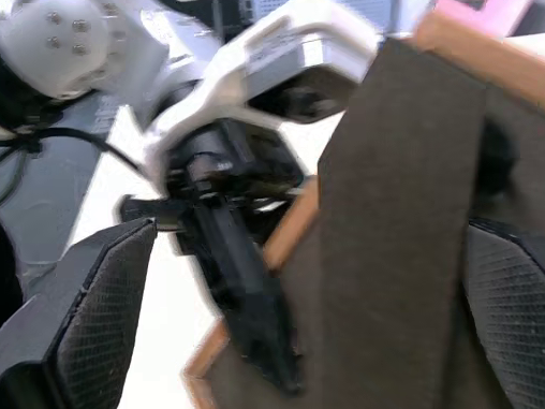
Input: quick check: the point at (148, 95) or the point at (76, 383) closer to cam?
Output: Between the point at (148, 95) and the point at (76, 383), the one that comes first in depth is the point at (76, 383).
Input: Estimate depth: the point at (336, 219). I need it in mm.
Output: Relative to the camera, the point at (336, 219) sits at a depth of 113 millimetres.
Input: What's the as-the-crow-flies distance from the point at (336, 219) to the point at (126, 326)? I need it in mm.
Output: As the crow flies, the point at (336, 219) to the point at (126, 326) is 59 millimetres.
